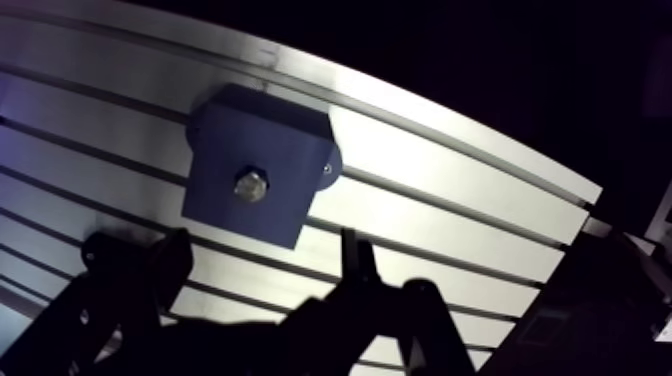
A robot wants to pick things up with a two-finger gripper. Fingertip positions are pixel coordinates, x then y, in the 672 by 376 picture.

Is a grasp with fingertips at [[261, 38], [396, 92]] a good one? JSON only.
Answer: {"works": false, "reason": "misses"}

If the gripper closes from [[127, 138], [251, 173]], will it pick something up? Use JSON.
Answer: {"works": false, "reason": "finger_hits_object"}

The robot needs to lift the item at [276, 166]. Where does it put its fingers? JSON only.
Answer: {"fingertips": [[189, 145], [324, 189]]}

